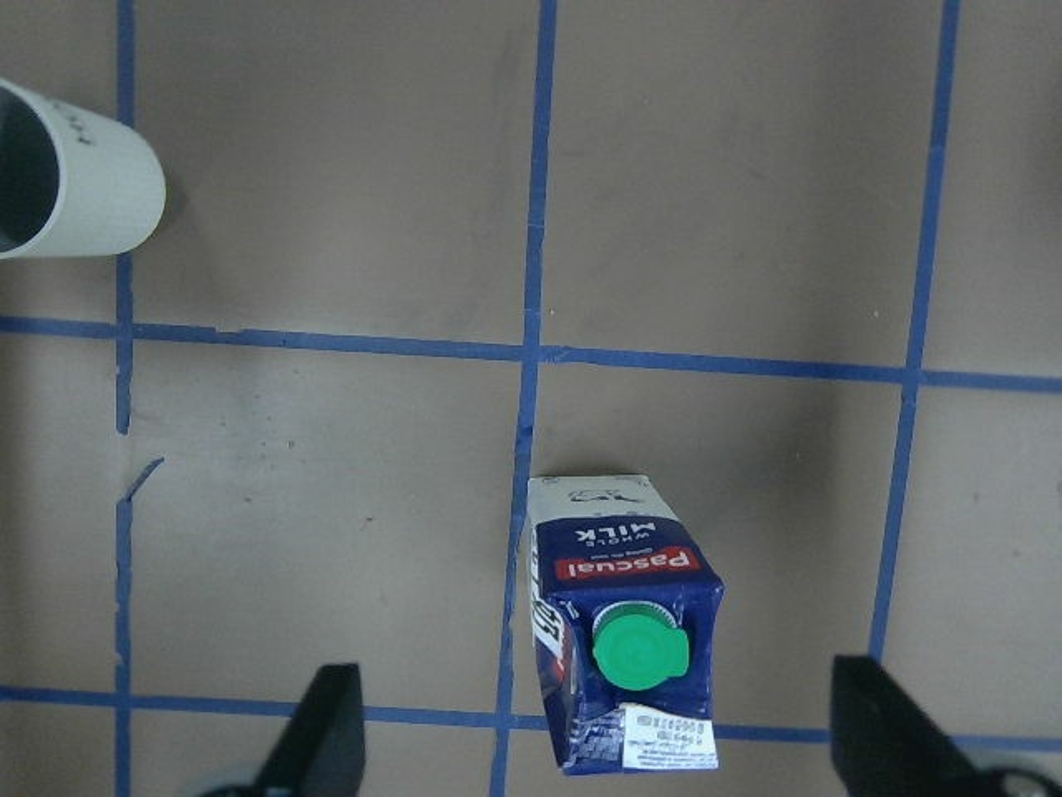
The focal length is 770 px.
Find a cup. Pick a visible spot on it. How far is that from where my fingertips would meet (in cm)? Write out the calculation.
Where the fingertips would meet: at (592, 682), depth ≈ 16.0 cm
Cup: at (83, 183), depth ≈ 36.2 cm
Ahead = object depth − fingertip depth = 36.2 − 16.0 = 20.2 cm
Right of the fingertips ≈ -22.8 cm
Down from the fingertips ≈ -16.0 cm
Total distance = √(ahead² + right² + down²) = √(20.2² + (-22.8)² + (-16.0)²) = 34.4 cm
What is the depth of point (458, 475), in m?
0.48
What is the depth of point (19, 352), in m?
0.46
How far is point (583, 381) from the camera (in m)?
0.47
